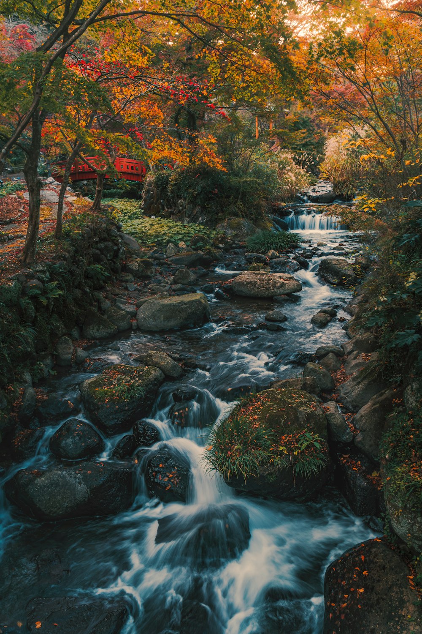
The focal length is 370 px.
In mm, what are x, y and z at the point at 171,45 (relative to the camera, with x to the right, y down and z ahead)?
(-1551, -10674, 14469)

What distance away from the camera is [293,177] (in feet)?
65.6

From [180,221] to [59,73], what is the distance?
11.4m

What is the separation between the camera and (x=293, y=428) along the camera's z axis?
4523 mm

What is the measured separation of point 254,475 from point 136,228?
13643 millimetres

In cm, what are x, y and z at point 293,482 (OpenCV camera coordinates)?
(96, 191, 426)

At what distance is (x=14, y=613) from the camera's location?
3.40 meters

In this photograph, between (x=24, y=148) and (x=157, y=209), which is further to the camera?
(x=157, y=209)

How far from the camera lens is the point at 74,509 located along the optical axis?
4.32 m

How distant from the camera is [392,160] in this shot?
8688mm

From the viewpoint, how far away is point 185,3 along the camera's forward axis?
675 centimetres

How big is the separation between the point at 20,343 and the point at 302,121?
31.6 metres

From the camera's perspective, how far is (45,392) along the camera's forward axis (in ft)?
19.8

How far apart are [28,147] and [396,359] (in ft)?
23.0

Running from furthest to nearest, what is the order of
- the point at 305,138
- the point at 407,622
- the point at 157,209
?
the point at 305,138, the point at 157,209, the point at 407,622

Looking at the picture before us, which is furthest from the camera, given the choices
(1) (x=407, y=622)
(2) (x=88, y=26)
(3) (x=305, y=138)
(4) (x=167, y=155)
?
(3) (x=305, y=138)

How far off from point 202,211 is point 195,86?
5.24m

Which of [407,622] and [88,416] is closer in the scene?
[407,622]

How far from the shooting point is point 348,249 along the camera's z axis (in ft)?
42.2

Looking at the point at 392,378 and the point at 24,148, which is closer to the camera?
the point at 392,378

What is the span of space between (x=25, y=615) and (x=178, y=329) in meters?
5.74

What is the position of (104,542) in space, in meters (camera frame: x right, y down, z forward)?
(-1.21, 2.55, 4.17)

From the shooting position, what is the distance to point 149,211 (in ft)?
61.5
